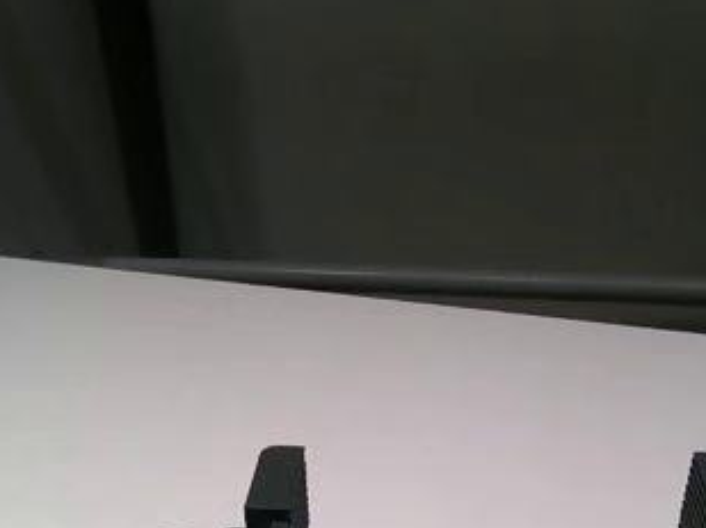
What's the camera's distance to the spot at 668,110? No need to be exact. 87 centimeters
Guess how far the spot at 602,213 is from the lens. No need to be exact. 93 centimeters
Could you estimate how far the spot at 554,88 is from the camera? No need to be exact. 88 centimeters
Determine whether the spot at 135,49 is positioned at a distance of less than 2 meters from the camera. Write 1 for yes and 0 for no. 1
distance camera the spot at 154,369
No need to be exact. 44 centimeters
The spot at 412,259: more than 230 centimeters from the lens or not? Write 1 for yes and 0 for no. 0
